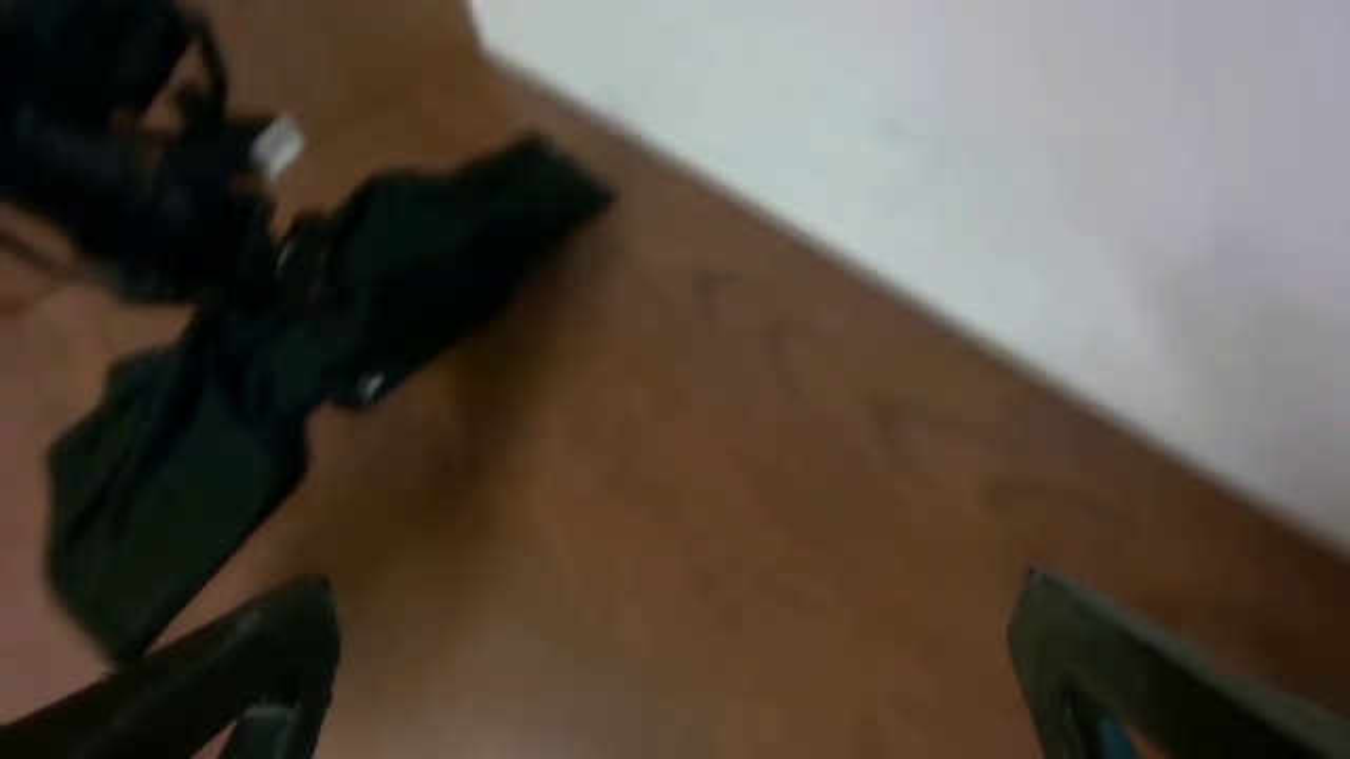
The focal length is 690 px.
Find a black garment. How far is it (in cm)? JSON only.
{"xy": [180, 462], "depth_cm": 57.0}
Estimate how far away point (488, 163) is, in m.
0.731
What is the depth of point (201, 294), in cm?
39.4
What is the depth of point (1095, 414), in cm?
48.9
